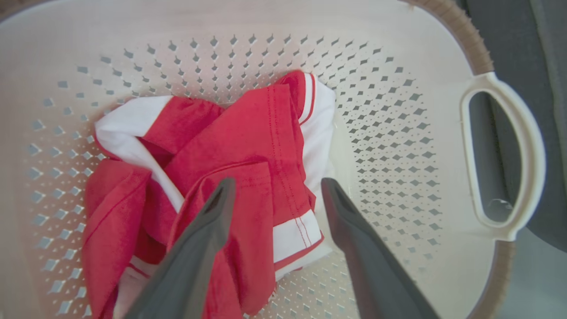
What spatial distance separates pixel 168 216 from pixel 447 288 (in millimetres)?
219

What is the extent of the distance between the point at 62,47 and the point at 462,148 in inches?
10.38

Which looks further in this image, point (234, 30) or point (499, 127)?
point (499, 127)

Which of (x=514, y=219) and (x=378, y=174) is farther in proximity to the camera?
(x=378, y=174)

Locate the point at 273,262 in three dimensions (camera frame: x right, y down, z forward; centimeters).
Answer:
(-0.9, 7.4, 16.9)

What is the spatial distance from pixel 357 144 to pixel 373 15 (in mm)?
136

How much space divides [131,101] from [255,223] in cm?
14.0

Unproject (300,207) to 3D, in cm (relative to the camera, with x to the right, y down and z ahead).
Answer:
(1.2, 3.1, 17.4)

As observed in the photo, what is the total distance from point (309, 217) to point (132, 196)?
13.2cm

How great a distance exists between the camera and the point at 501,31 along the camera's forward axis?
257 millimetres

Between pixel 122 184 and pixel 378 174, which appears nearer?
pixel 122 184

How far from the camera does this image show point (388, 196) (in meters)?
0.22

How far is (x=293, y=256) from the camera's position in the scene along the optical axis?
0.565 feet

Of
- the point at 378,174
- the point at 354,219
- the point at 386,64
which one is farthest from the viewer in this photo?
the point at 378,174

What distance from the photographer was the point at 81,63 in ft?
0.37

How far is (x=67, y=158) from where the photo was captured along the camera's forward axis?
0.417 ft

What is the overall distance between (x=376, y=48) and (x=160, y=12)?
0.16 metres

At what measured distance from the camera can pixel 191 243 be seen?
0.228 ft

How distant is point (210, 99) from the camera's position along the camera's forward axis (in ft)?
0.72

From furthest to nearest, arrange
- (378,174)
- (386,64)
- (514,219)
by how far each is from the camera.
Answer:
(378,174) → (386,64) → (514,219)

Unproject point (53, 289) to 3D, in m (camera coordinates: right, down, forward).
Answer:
(-0.121, 0.063, 0.102)

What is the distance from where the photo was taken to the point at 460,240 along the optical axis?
0.533 ft

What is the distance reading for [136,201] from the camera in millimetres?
150
